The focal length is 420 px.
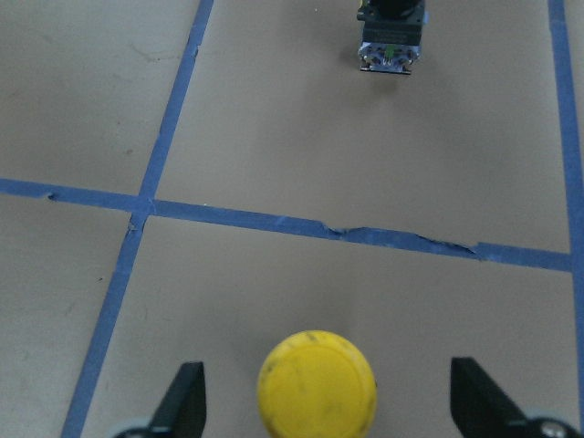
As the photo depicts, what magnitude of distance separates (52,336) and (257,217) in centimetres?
12.5

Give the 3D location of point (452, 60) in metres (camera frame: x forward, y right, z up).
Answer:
(0.266, 0.099, 0.099)

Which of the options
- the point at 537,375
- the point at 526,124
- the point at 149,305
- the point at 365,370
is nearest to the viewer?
the point at 365,370

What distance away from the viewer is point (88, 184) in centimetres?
25.5

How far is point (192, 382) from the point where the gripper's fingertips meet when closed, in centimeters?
5.2

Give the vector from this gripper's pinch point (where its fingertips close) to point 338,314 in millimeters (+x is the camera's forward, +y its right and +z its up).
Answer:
(56, 11, 9)

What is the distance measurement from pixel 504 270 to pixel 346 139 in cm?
11.2

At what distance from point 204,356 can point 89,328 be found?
0.212 ft

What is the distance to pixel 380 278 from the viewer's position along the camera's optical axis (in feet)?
0.725

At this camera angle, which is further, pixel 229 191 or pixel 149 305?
pixel 229 191

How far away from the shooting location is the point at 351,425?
130mm

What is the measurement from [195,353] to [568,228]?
0.205 metres

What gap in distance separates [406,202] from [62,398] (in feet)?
0.675

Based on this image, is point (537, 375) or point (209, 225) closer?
point (537, 375)

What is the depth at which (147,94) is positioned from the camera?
0.906ft

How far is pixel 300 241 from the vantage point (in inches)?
9.12

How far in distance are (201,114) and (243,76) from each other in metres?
0.038

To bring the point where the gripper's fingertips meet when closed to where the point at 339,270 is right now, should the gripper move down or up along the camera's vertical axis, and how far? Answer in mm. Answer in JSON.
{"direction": "up", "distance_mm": 30}

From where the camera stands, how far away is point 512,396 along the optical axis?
0.196 metres

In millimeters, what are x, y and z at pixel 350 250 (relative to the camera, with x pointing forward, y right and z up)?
(228, 31, -17)

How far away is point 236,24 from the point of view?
29.2 cm

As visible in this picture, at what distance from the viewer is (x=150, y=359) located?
0.216 meters

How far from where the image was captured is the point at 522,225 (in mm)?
225

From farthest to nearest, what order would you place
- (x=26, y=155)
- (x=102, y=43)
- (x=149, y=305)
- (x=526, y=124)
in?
(x=102, y=43) → (x=26, y=155) → (x=526, y=124) → (x=149, y=305)

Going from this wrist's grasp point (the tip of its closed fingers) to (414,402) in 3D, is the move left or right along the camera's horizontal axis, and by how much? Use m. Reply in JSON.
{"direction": "right", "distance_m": 0.045}

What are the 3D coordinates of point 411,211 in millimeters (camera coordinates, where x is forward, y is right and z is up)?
(233, 64, 4)

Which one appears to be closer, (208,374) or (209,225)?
(208,374)
